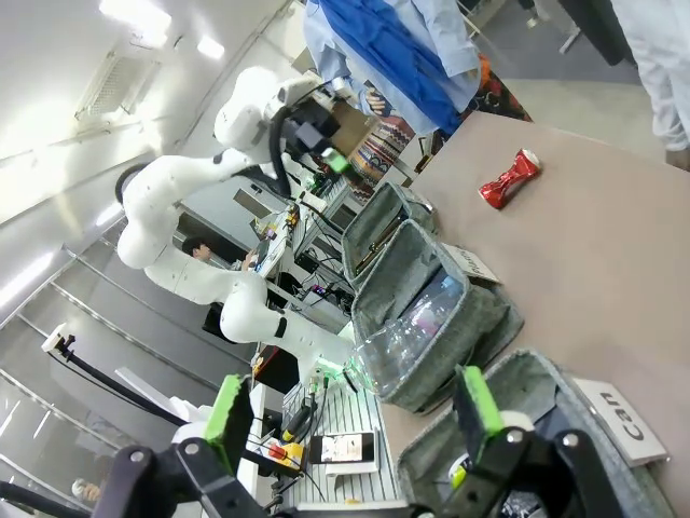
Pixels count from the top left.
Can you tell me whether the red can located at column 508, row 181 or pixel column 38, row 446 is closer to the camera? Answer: Comparing how far the red can located at column 508, row 181 and pixel column 38, row 446 are from the camera, the nearer is the red can located at column 508, row 181.
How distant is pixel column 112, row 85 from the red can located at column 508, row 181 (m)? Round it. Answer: The red can located at column 508, row 181 and pixel column 112, row 85 are 2.8 m apart.
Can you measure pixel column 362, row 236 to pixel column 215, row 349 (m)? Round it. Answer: The direct distance between pixel column 362, row 236 and pixel column 215, row 349 works out to 3.9 m.
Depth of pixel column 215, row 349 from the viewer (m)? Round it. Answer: From where the picture was taken, pixel column 215, row 349 is about 4.5 m away.
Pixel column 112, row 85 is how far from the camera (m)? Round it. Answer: From the viewpoint of this photo, pixel column 112, row 85 is 2.3 m away.
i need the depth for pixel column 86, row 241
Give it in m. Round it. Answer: Pixel column 86, row 241 sits 3.8 m from the camera.
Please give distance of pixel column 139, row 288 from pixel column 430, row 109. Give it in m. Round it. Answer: The Euclidean distance from pixel column 139, row 288 to pixel column 430, row 109 measures 4.1 m.
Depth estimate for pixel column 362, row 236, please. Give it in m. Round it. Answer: Pixel column 362, row 236 sits 1.1 m from the camera.
